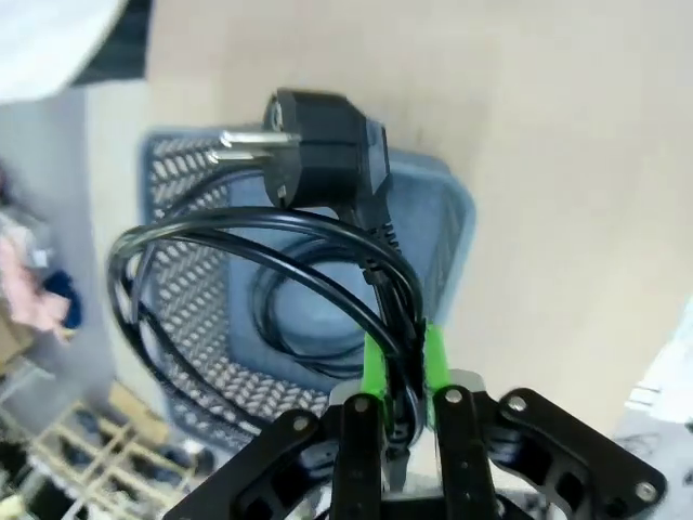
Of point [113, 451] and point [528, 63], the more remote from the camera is point [113, 451].
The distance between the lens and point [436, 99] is 29.4 cm.
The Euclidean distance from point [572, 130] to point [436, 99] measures 11.6 cm.
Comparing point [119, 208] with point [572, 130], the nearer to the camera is point [572, 130].
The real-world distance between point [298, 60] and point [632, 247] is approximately 34.5 cm.
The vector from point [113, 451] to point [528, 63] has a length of 312.7 cm.
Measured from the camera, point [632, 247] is 29.5 cm away.
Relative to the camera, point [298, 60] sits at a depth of 30.6 cm.
